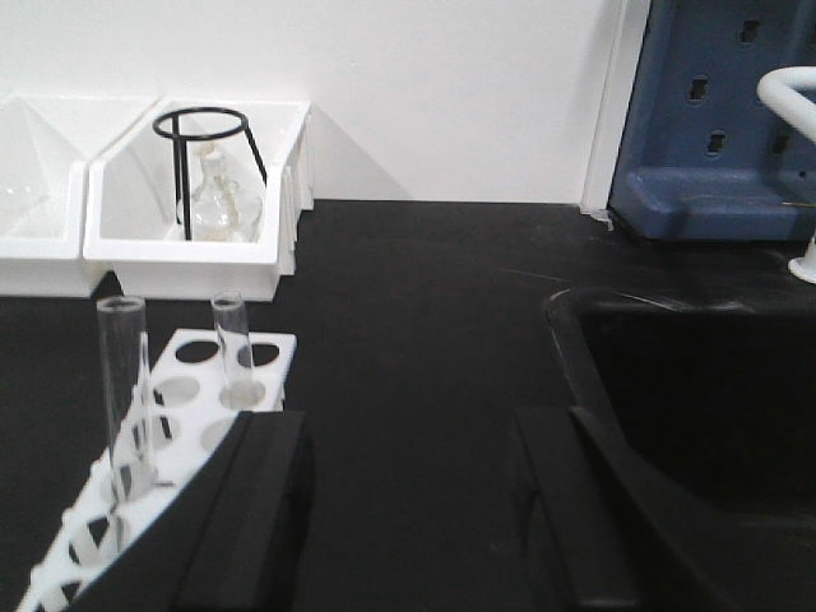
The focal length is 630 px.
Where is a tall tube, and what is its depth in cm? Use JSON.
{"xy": [120, 313], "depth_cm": 25.6}
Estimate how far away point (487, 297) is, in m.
0.578
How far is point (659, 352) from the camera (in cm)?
59.0
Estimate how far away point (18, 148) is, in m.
0.660
